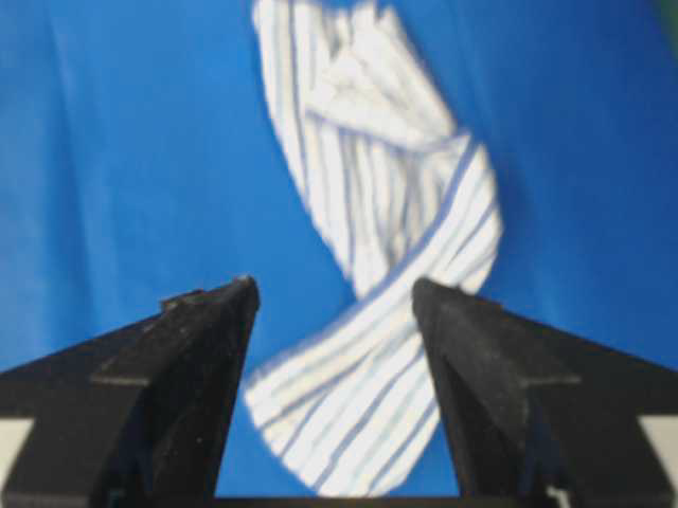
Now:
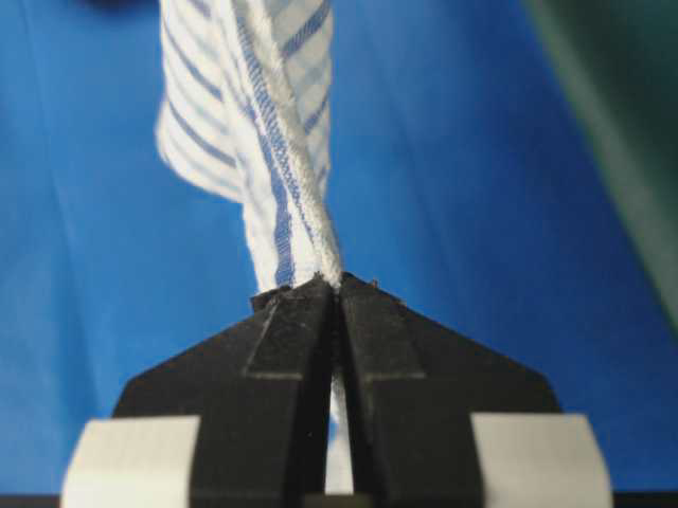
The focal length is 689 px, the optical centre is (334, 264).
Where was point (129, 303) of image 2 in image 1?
[148, 182]
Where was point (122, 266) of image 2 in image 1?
[143, 142]
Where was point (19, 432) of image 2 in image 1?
[22, 310]
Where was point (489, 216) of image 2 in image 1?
[562, 117]
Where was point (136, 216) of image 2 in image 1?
[162, 88]
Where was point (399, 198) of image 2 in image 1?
[459, 89]
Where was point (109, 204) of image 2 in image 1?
[134, 73]
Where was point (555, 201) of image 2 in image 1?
[642, 105]
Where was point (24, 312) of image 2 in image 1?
[36, 183]
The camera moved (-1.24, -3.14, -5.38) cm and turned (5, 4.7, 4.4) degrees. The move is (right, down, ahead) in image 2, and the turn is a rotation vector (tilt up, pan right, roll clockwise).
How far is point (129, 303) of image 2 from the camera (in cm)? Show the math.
Match in image 1: (148, 182)
Lens distortion: small
With the camera's turn undone = (148, 182) rotated by (-5, -4.7, -4.4) degrees = (84, 258)
Parallax in x = 84 − 129 = -45 px
Pixels from centre = 84 − 334 = -250 px
Depth = (focal length × move right − pixels from centre × move ahead) / parallax = (689 × (-1.24) − (-250) × (-5.38)) / (-45) = (-854.36 − 1345) / (-45) = -2199.36 / (-45) = 48.9 cm
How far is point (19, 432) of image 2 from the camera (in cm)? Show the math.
Match in image 1: (22, 310)
Lens distortion: small
With the camera's turn undone = (22, 310) rotated by (-5, -4.7, -4.4) degrees = (-46, 402)
Parallax in x = -46 − 19 = -65 px
Pixels from centre = -46 − 334 = -380 px
Depth = (focal length × move right − pixels from centre × move ahead) / parallax = (689 × (-1.24) − (-380) × (-5.38)) / (-65) = (-854.36 − 2044.4) / (-65) = -2898.76 / (-65) = 44.6 cm
